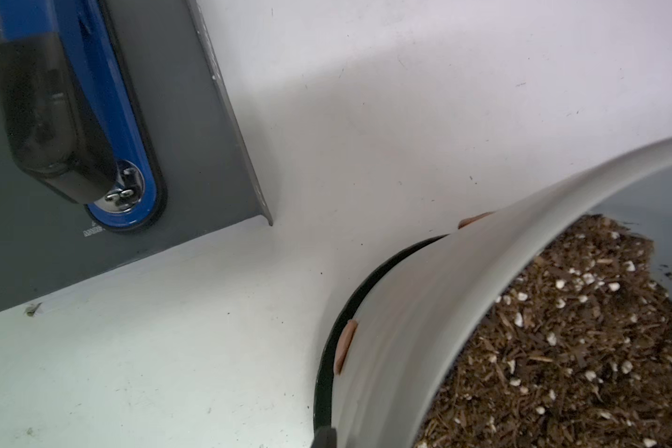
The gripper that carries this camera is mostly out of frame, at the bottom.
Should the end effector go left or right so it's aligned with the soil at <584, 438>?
right

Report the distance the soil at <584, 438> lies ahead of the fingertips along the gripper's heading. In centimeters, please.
2.0 centimeters

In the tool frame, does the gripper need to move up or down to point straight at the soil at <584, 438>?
down

